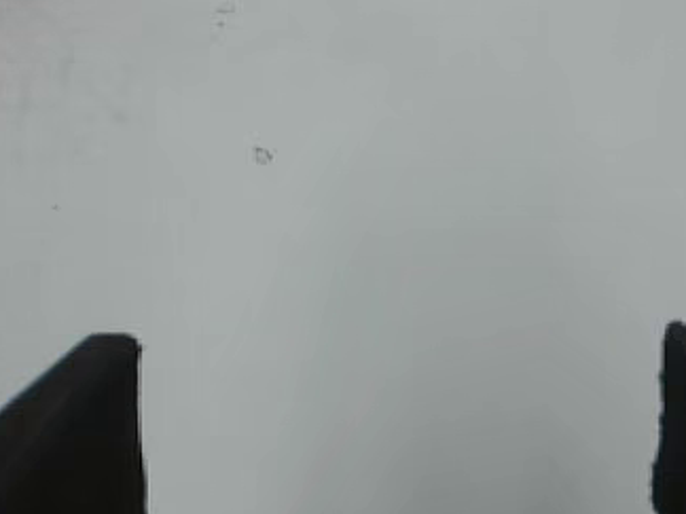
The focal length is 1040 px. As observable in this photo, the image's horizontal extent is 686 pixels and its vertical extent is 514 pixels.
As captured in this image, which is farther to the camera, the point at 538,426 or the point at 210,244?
the point at 210,244

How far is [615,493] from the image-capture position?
0.341 m

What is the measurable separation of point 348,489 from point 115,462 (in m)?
0.239

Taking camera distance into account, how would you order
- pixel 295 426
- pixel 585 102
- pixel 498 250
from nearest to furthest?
pixel 295 426, pixel 498 250, pixel 585 102

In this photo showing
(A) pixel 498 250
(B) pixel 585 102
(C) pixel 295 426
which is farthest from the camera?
(B) pixel 585 102

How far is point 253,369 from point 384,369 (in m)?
0.045

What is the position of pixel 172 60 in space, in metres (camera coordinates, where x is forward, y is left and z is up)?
(0.441, 0.072, 0.083)

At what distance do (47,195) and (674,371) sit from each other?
328mm

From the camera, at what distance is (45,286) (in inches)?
14.98

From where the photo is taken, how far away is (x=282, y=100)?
1.410ft

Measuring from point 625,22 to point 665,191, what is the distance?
0.095 m

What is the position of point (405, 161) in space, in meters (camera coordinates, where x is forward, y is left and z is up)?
(0.414, -0.025, 0.038)

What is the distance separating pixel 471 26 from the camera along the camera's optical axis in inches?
17.93

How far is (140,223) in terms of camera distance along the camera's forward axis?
1.298ft

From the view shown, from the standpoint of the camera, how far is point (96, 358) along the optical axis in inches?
4.36

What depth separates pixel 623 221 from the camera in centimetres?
39.9

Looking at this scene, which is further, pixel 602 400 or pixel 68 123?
pixel 68 123

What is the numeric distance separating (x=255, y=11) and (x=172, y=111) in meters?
0.066

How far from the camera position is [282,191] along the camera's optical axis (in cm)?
40.5

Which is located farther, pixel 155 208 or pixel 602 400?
pixel 155 208

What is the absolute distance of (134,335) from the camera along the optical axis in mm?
371

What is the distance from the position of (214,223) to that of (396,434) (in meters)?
0.108

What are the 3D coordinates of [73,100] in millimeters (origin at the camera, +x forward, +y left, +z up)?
(427, 109, 64)
